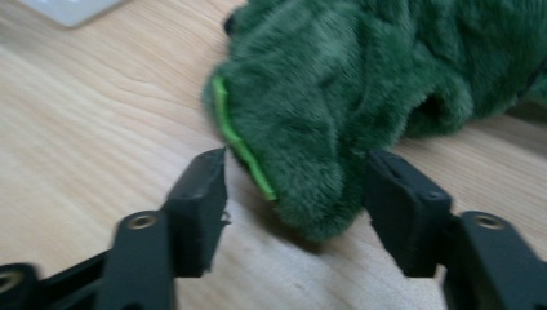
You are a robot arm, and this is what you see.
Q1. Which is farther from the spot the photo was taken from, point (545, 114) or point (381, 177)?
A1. point (545, 114)

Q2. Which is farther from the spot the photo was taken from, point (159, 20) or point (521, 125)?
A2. point (159, 20)

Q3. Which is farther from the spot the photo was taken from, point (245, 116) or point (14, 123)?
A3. point (14, 123)

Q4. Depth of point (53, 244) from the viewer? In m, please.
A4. approx. 0.118 m

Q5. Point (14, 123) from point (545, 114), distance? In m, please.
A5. approx. 0.302 m

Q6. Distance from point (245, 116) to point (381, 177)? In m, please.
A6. approx. 0.058 m

